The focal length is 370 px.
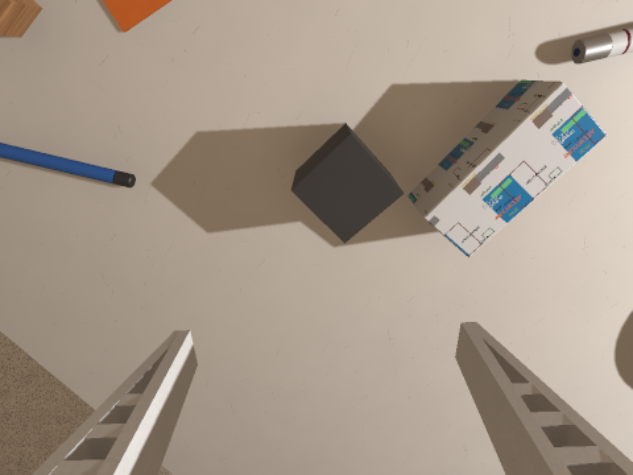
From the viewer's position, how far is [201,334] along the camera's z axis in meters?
0.330

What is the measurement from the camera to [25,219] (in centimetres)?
28.6

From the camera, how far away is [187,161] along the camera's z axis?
26.7 centimetres

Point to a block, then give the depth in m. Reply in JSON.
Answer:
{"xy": [346, 184], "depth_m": 0.222}

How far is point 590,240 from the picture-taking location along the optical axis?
289 mm

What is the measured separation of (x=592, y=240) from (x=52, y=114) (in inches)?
16.18

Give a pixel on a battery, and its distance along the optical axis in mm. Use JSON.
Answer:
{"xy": [621, 41], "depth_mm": 219}

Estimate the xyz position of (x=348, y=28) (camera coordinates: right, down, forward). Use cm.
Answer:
(2.0, -13.1, 23.1)

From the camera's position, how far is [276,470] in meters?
0.406

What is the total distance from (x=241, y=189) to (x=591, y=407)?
1.305 ft

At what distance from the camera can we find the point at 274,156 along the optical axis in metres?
0.264

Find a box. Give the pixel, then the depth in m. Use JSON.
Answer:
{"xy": [505, 162], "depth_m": 0.218}

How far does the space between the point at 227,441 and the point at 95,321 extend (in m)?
0.183

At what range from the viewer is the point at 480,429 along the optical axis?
0.377 meters

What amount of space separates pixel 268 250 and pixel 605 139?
0.258 m

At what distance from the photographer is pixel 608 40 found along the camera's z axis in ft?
0.722

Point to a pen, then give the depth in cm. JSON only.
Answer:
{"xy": [49, 161], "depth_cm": 25.8}

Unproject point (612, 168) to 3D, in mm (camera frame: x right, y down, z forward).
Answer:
(216, -51, 265)
